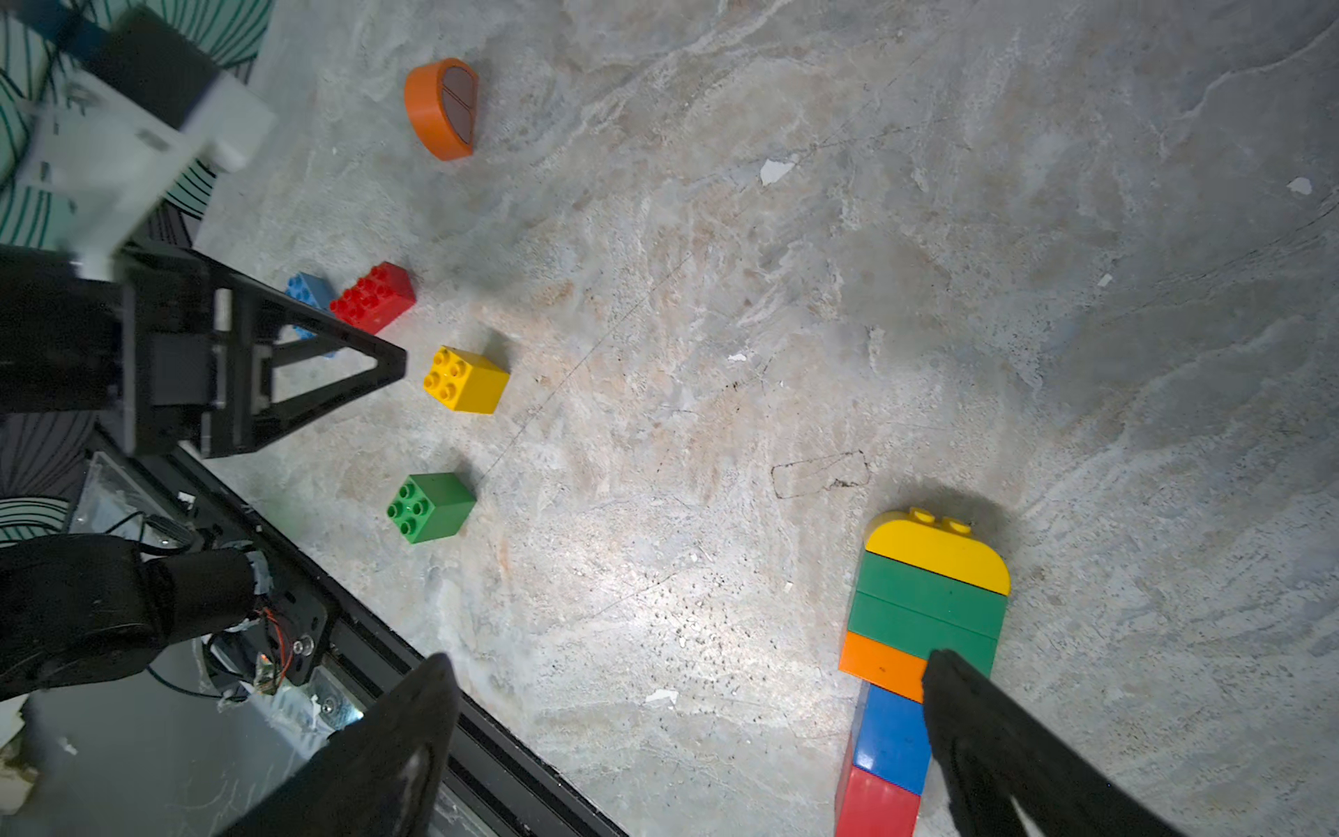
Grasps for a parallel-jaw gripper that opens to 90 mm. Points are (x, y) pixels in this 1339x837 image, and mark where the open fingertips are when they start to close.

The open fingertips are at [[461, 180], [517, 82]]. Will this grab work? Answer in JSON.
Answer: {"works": false, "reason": "misses"}

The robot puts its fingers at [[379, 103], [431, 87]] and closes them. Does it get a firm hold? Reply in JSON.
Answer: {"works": false, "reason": "misses"}

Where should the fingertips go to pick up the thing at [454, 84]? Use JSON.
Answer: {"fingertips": [[429, 161], [476, 62]]}

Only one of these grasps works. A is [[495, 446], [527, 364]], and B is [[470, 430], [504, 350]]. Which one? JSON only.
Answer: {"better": "B", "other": "misses"}

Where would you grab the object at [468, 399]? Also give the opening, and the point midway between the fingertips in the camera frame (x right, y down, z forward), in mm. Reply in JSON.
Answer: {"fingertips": [[461, 336], [508, 404]], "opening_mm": 65, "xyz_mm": [-143, -30, 342]}

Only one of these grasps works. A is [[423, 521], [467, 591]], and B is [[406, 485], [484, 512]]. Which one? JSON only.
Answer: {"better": "B", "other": "finger_hits_object"}

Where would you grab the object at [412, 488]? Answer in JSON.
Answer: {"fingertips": [[432, 545], [469, 490]]}

